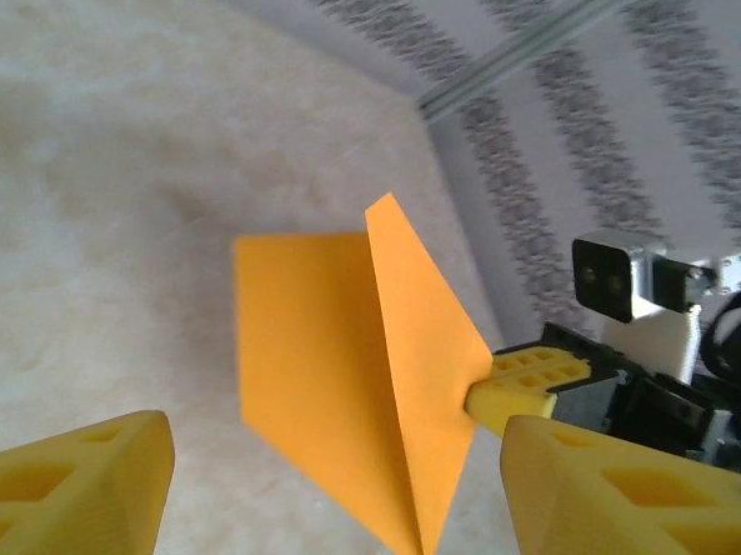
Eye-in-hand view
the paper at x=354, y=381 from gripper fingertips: 0.151 m
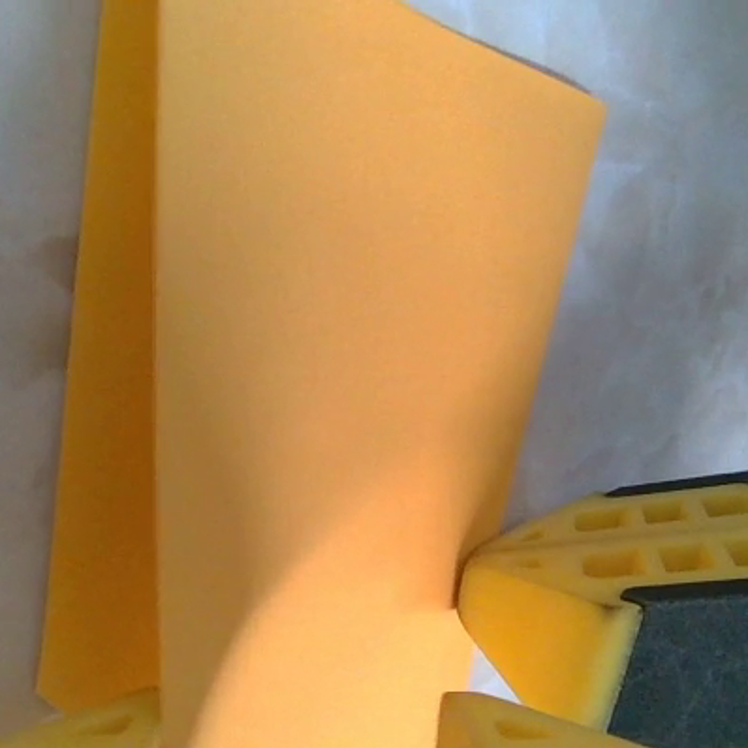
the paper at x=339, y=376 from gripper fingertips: 0.050 m
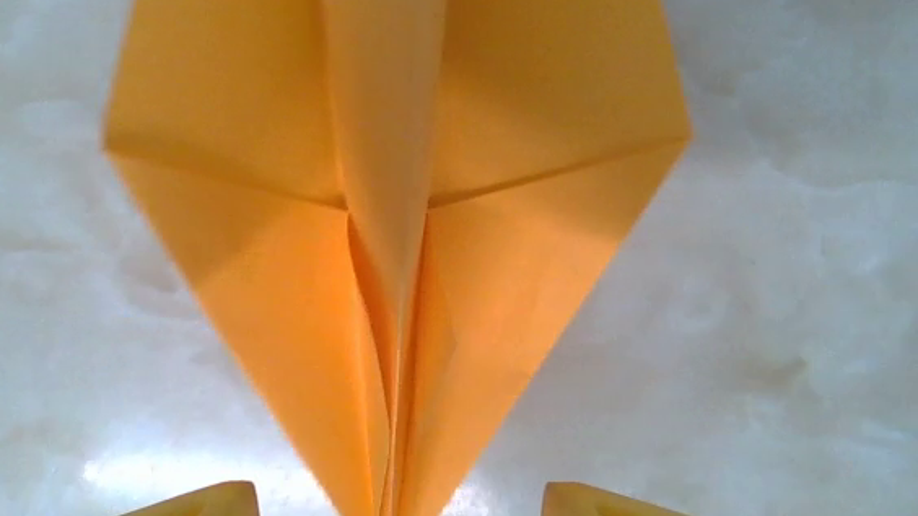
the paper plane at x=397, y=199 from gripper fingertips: 0.061 m
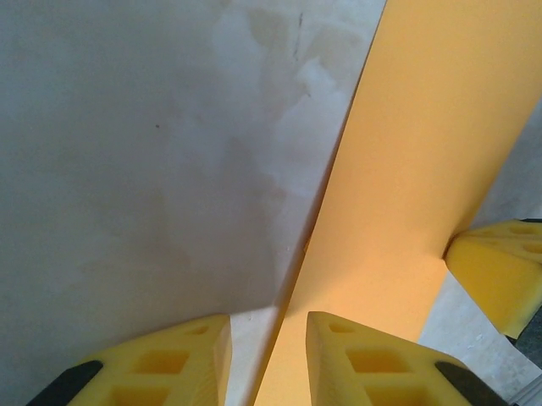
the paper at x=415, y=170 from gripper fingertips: 0.071 m
